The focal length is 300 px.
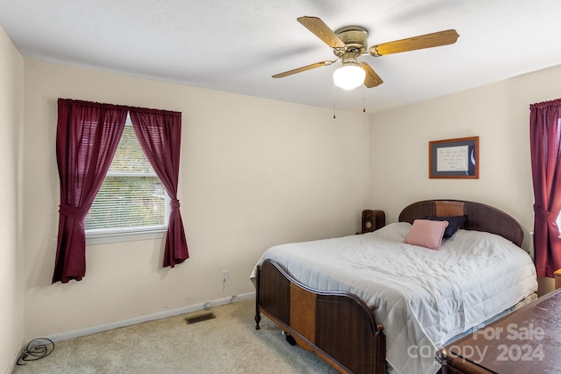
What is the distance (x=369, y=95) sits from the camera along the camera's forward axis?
146 inches

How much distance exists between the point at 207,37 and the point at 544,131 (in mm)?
3092

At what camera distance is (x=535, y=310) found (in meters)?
1.20

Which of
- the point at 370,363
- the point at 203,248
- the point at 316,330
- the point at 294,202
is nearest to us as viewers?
the point at 370,363

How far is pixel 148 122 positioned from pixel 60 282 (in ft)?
5.44

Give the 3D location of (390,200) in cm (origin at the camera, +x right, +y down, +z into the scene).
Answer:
(160, 19, 441)

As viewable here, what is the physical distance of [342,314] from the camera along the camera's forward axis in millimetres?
1995

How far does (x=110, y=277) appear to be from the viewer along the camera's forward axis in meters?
2.92

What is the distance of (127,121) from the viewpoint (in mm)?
3011

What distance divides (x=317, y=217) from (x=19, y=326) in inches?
127

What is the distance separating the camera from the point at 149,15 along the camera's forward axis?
1926 millimetres

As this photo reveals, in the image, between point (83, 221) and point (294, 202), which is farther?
point (294, 202)

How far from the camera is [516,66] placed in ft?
9.12

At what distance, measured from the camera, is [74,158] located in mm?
2670

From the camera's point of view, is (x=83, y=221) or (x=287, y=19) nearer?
(x=287, y=19)

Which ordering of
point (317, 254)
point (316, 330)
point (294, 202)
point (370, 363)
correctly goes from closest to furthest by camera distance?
point (370, 363) → point (316, 330) → point (317, 254) → point (294, 202)

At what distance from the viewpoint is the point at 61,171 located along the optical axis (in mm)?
2632

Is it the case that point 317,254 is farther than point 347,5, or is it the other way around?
point 317,254

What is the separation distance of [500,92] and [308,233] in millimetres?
2686

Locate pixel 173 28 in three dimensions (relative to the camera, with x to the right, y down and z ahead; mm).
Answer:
(-734, -1088, 2089)

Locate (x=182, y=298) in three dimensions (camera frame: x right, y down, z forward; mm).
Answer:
(-1049, 1201, 3268)

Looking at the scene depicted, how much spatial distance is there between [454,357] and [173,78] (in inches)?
124

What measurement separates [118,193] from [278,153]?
187 centimetres
